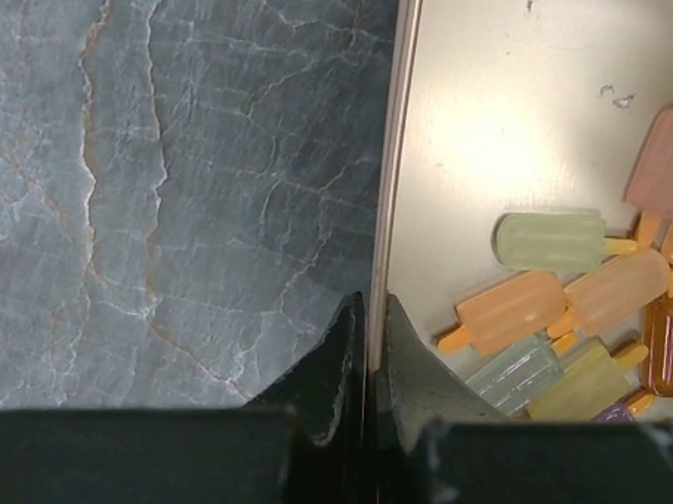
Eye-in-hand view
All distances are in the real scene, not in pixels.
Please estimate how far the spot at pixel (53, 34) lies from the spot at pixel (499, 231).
0.136 m.
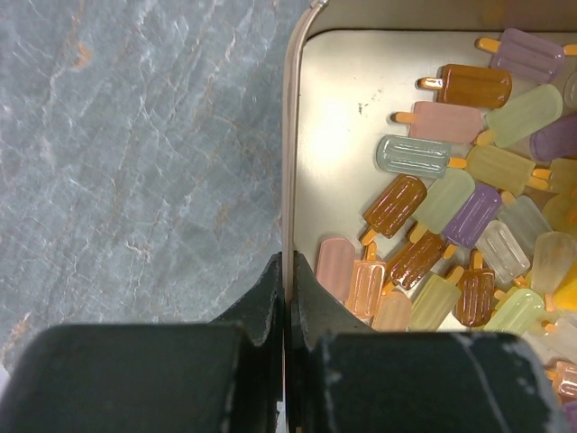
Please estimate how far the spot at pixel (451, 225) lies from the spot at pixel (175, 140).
0.179 m.
